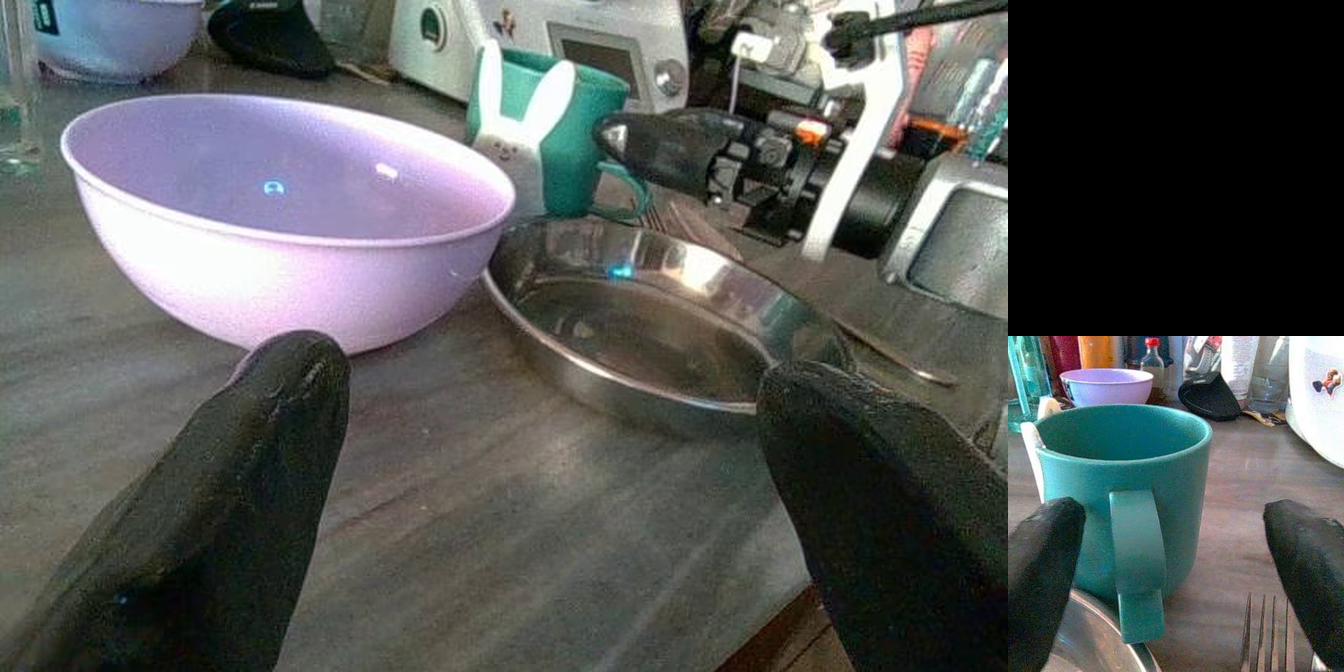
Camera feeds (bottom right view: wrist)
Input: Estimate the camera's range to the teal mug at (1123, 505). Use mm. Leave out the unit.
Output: 94
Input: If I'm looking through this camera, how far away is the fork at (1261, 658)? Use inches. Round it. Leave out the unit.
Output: 5
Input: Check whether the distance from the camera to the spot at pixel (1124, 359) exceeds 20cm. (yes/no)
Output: Yes
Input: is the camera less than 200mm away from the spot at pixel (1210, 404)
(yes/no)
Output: No
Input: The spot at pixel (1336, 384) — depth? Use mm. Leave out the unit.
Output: 278
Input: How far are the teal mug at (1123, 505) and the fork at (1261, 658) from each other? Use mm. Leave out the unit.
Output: 96
